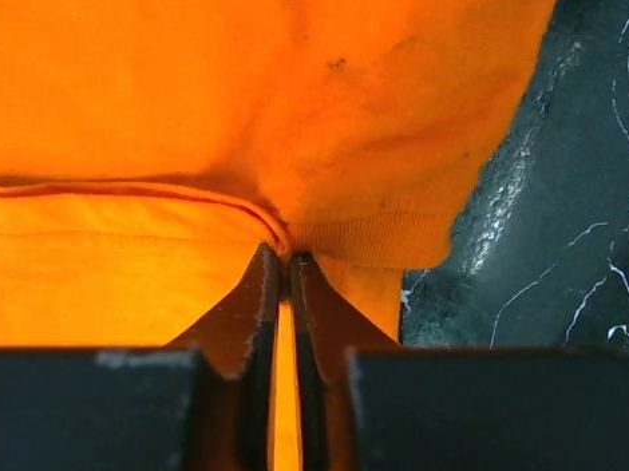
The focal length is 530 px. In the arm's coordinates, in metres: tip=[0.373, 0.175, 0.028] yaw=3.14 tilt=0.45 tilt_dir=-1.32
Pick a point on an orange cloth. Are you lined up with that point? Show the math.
Orange cloth: at (192, 22)
Where the gripper would land: (291, 226)
Error right in the picture ≈ -0.025 m
Error up in the picture ≈ 0.062 m
Picture right, in the arm's axes = (cos(yaw), sin(yaw)) = (cos(3.14), sin(3.14)) = (-1.000, 0.002)
Picture up, in the arm's axes = (-sin(yaw), cos(yaw)) = (-0.002, -1.000)
Move = error right × picture right + error up × picture up = -0.025 × (-1.000, 0.002) + 0.062 × (-0.002, -1.000) = (0.025, -0.062) m
New position = tip + move = (0.373, 0.175) + (0.025, -0.062) = (0.398, 0.113) m
Distance to move = √(0.025² + (-0.062)²) = 0.067 m
Lined up (within 0.02 m)? 0.067 ≥ 0.02, so no
